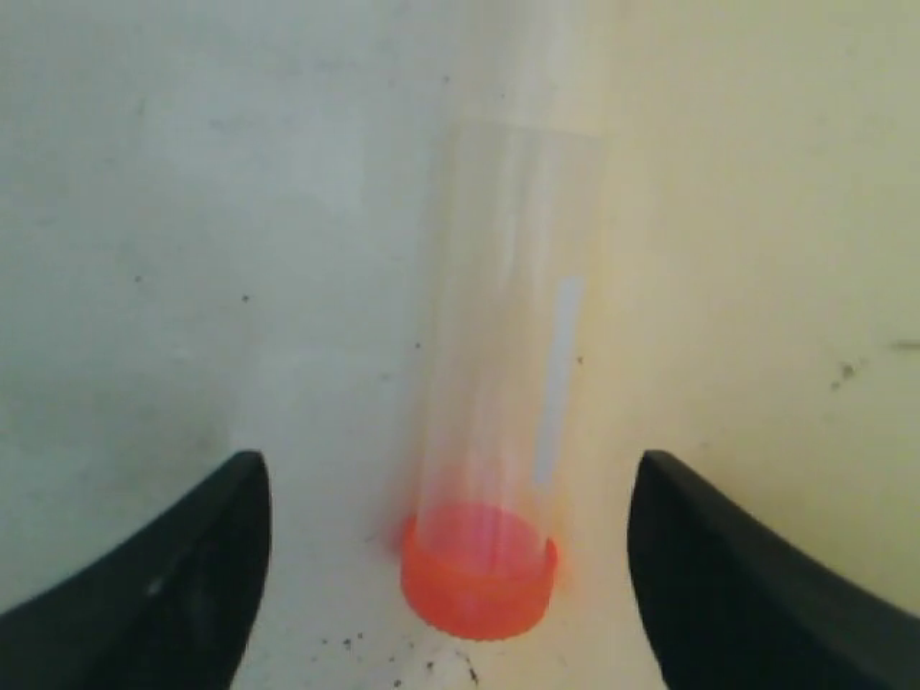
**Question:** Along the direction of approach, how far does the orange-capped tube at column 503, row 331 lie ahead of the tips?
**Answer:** Around 0.048 m

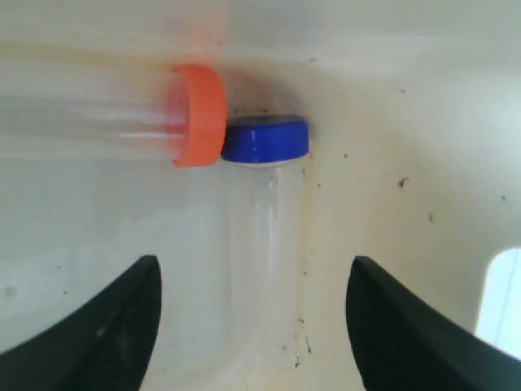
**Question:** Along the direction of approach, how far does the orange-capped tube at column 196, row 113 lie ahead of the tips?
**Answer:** Around 0.032 m

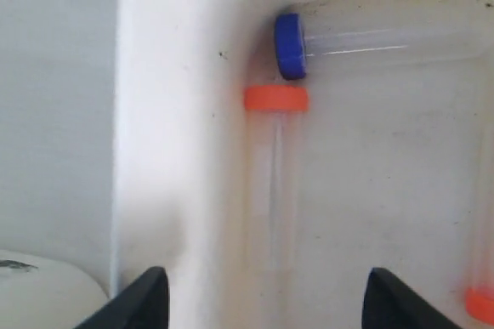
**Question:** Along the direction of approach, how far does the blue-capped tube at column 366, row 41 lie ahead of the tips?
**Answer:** Around 0.148 m

